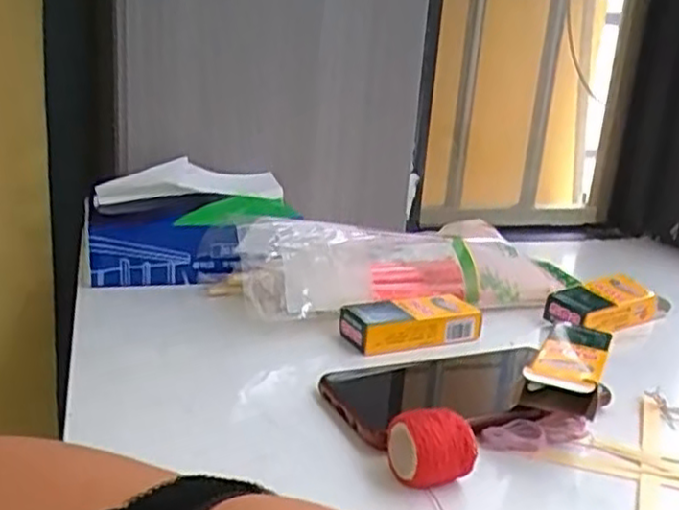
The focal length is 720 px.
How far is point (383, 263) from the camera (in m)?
0.54
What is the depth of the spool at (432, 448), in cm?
34.1
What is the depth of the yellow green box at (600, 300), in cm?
57.5
